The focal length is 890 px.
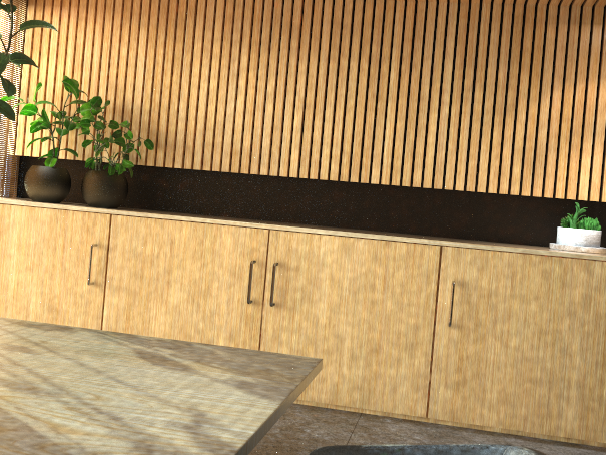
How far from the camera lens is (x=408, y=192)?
7.09 meters

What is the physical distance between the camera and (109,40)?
23.9 ft

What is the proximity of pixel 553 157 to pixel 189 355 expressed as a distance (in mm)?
4463

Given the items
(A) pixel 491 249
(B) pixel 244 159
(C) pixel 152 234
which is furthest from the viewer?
(B) pixel 244 159

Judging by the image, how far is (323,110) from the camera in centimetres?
700

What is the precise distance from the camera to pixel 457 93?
6819mm

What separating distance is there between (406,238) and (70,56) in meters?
3.25

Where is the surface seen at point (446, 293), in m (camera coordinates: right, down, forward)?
(0.99, 0.45, 6.26)

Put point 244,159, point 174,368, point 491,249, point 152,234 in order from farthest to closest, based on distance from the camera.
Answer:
1. point 244,159
2. point 152,234
3. point 491,249
4. point 174,368

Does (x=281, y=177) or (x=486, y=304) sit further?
(x=281, y=177)

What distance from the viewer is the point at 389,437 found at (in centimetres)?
581

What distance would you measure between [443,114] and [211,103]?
6.02 feet

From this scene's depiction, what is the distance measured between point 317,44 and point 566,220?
2300 mm

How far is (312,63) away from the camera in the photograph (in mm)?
7002

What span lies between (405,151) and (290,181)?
975 mm

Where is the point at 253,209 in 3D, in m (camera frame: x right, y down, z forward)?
(-0.41, -0.15, 7.31)

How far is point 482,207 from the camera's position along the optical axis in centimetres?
700

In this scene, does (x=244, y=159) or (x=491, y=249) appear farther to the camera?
(x=244, y=159)

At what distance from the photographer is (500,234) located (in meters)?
6.98

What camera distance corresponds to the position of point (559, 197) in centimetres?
671

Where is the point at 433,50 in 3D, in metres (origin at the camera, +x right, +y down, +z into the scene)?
(1.02, -1.39, 7.04)

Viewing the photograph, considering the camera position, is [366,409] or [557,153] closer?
[366,409]

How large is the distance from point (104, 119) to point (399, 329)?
9.87ft
